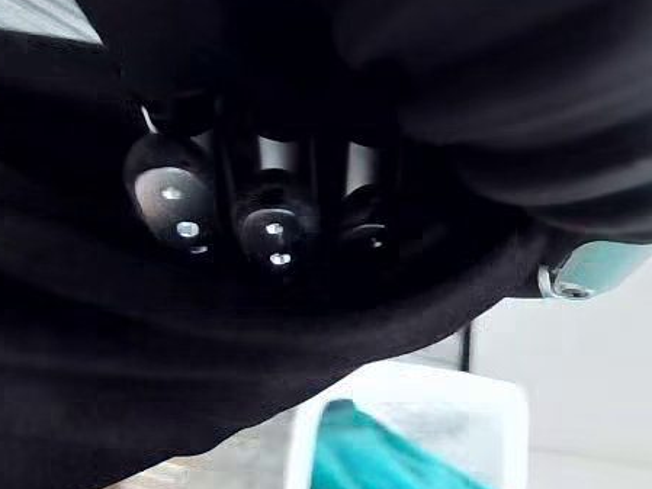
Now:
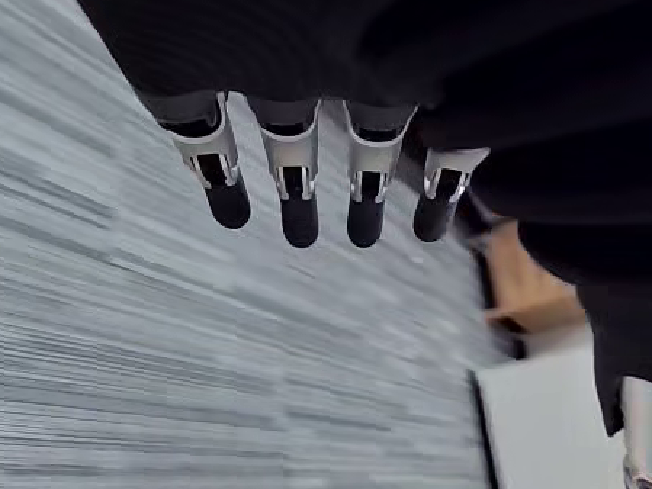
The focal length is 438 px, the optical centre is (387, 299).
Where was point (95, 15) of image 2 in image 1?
on the gripper
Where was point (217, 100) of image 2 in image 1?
on the gripper
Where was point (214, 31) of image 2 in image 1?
on the gripper
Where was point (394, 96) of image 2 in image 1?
on the gripper
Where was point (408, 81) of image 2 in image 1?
on the gripper
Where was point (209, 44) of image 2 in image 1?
on the gripper
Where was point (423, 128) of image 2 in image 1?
on the gripper
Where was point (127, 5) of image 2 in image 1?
on the gripper
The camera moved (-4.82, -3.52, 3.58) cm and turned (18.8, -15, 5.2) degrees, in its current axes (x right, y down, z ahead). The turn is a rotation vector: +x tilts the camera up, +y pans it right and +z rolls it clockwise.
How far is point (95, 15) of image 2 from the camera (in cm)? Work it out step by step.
Match in image 1: it moves with the camera, so can't triangulate
Depth ≈ 6.5 cm
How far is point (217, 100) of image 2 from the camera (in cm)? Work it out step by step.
Match in image 1: it moves with the camera, so can't triangulate
Depth ≈ 9.7 cm
